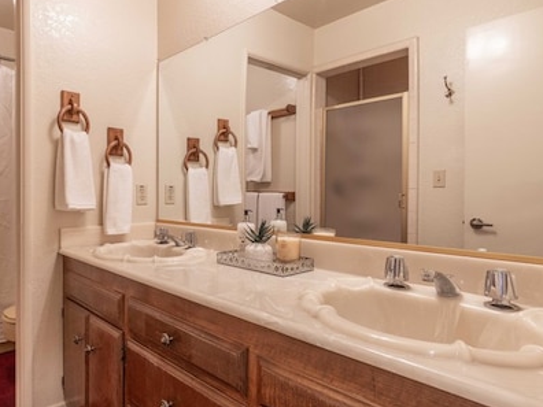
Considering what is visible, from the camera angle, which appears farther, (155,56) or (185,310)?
(155,56)

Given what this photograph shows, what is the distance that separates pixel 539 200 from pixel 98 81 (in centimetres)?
174

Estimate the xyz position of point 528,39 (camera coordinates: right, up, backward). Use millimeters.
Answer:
(616, 408, -1032)

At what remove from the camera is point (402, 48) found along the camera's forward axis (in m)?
1.21

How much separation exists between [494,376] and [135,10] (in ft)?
6.81

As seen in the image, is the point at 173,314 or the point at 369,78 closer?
the point at 173,314

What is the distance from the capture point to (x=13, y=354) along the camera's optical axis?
2218 mm

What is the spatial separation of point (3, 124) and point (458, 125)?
2554 mm

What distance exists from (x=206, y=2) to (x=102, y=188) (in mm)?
1045

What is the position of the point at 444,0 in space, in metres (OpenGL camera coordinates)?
(0.48, 0.58, -1.15)

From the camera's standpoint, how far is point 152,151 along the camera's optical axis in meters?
1.94

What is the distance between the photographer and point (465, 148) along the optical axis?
44.6 inches

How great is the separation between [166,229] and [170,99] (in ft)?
2.32

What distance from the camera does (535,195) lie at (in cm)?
104

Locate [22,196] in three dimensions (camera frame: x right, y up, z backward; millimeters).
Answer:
(-1090, 29, -1439)

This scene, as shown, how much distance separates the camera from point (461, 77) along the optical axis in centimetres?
113

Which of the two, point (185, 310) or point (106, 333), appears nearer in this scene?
point (185, 310)

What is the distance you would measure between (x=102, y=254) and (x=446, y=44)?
1384 mm

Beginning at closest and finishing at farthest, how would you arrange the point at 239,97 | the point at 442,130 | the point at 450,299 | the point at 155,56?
the point at 450,299 < the point at 442,130 < the point at 239,97 < the point at 155,56

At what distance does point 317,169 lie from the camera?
1400 mm

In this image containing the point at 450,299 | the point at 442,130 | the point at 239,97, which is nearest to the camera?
the point at 450,299

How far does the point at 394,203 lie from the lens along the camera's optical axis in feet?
4.08

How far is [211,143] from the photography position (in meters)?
1.76
